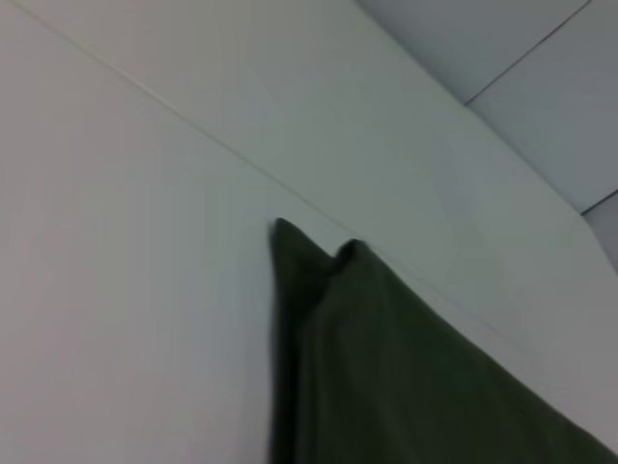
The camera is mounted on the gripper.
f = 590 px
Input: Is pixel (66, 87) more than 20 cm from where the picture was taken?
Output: yes
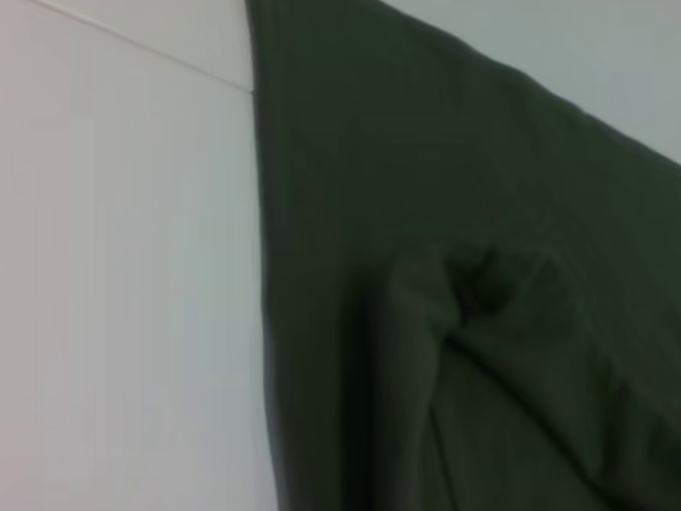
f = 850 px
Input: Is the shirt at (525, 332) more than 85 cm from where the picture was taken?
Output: no
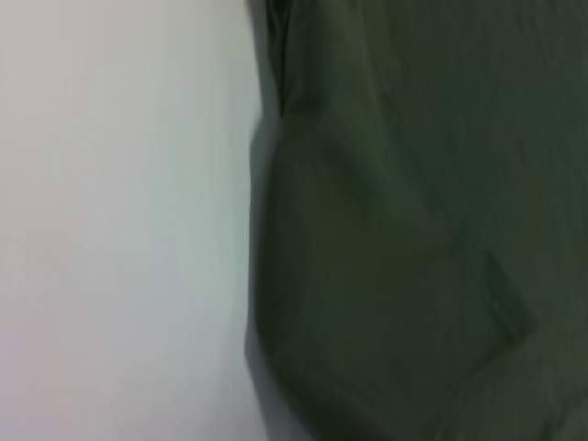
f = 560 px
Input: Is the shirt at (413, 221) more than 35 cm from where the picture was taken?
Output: no
